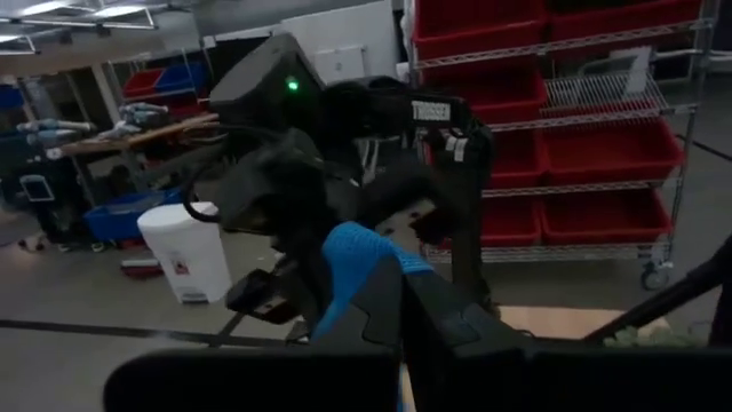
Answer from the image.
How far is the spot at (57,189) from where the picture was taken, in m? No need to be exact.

about 3.26 m

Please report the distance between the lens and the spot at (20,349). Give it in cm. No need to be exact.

about 228 cm

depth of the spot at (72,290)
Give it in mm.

about 2902 mm

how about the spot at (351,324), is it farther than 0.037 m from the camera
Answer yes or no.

yes

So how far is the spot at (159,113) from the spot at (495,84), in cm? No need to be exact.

about 350 cm

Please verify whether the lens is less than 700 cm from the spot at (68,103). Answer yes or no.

yes

